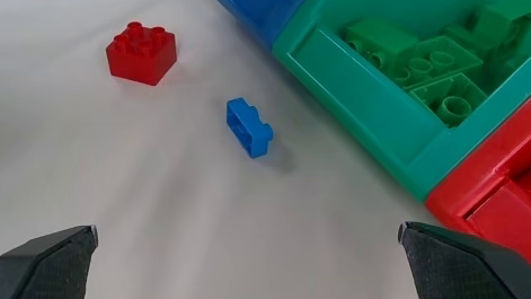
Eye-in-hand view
Hit the red block at [141, 53] sideways toward the farthest side edge of the frame. Which way is that, left or right?
=> right
Looking at this photo's reflection in a mirror, which side of the picture is the red block at [141, 53] on, right or left?
=> right
When swapping the blue block at [254, 134] and the green block at [454, 96], which object travels toward the left of the frame: the blue block at [254, 134] or the green block at [454, 96]?
=> the green block
